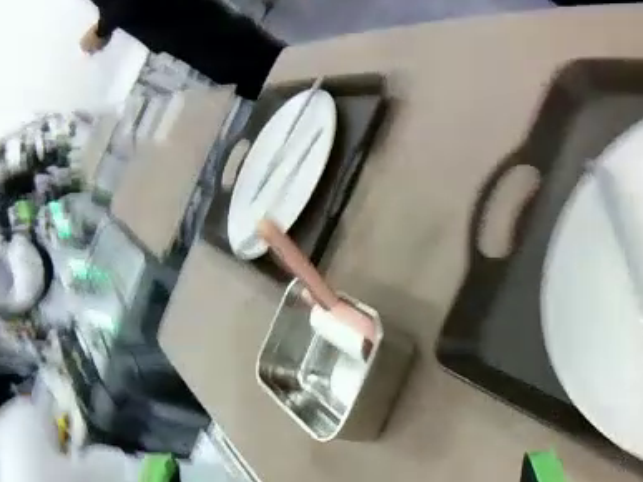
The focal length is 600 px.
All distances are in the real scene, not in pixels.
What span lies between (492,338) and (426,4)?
2.50m

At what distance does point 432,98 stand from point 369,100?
5.19 inches

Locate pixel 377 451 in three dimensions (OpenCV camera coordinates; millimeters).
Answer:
(51, 193, 530)

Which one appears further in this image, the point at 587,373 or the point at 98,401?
the point at 98,401

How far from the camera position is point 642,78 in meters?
0.42

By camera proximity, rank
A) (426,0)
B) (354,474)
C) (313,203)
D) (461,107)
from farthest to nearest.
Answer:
(426,0), (313,203), (461,107), (354,474)

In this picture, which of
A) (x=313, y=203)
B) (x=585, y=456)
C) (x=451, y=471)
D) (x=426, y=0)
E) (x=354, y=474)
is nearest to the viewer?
(x=585, y=456)

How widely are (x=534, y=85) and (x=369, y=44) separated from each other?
1.171ft

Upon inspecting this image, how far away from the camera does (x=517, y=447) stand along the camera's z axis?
16.16 inches

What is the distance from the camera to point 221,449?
3.482 ft

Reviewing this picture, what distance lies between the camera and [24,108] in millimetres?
4607

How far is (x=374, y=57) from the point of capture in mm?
817

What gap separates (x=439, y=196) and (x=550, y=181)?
140 millimetres

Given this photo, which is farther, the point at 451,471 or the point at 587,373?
the point at 451,471

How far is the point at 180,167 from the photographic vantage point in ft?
6.67

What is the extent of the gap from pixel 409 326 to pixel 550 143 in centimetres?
21.3

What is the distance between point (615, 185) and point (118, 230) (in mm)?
2453

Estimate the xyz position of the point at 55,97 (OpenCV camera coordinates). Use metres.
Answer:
(-2.259, -1.259, 4.717)

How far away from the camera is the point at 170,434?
2258 millimetres

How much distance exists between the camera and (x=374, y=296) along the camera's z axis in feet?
2.03

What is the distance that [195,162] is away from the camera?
6.273 ft

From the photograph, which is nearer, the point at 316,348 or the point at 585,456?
the point at 585,456

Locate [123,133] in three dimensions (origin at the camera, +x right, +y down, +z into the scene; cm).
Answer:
(-138.7, -77.0, 405.5)
